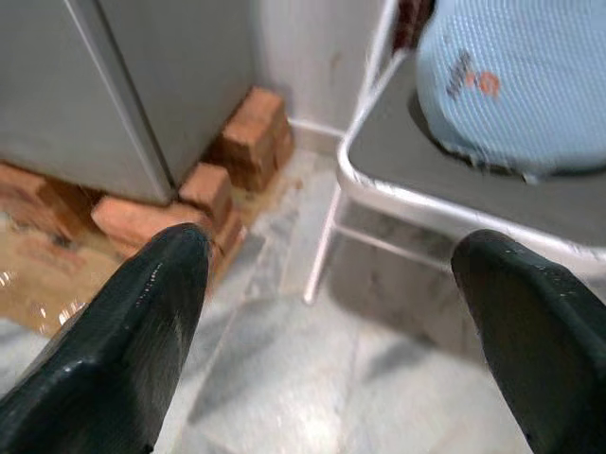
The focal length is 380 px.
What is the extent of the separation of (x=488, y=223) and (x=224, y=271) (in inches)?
23.27

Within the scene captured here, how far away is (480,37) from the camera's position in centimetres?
45.2

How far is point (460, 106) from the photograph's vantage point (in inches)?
18.40

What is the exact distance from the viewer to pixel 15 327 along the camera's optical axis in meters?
0.814

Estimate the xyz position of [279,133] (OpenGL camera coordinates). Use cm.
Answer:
(-5.8, 22.1, -96.9)

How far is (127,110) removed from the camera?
1.842 ft

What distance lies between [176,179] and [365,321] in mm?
479

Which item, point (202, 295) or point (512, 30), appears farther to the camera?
point (512, 30)

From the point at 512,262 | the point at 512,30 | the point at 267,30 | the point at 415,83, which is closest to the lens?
the point at 512,262

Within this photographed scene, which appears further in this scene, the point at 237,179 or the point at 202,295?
the point at 237,179

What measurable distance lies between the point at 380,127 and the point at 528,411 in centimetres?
50.7

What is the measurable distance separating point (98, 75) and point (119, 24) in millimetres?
72

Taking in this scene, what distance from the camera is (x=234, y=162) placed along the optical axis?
2.997ft

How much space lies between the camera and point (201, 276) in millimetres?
94

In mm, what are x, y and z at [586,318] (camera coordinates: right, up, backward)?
(46, -16, -62)

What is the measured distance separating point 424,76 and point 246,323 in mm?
578

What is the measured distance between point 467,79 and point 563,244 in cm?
22.0

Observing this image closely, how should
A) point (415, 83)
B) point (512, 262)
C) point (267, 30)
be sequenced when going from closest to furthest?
point (512, 262) < point (415, 83) < point (267, 30)

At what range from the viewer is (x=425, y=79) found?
0.500 meters

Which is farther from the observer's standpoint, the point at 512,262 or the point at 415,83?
the point at 415,83

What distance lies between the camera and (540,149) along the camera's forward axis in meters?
0.449

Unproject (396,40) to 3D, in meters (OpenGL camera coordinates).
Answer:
(0.181, 0.352, -0.745)

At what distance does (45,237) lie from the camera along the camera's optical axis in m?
0.942
